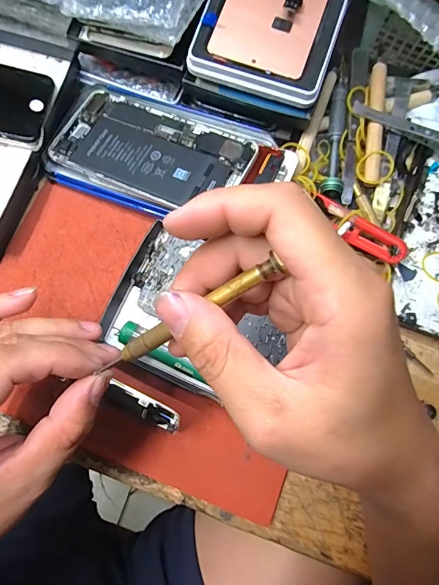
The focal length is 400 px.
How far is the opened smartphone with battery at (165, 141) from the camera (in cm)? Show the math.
Edges: (66, 123), (240, 181)
Actual size across the view ≈ 14.4 cm
Size in the image = sqrt((240 - 66)^2 + (181 - 123)^2) = 183 px
Distance = focal length * actual size / size in the image = 400 * 14.4 / 183 = 31.5 cm
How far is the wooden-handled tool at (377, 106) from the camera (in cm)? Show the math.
Edges: (379, 62), (370, 184)
Actual size across the view ≈ 9.8 cm
Size in the image = sqrt((379 - 370)^2 + (184 - 62)^2) = 122 px
Distance = focal length * actual size / size in the image = 400 * 9.8 / 122 = 32.1 cm
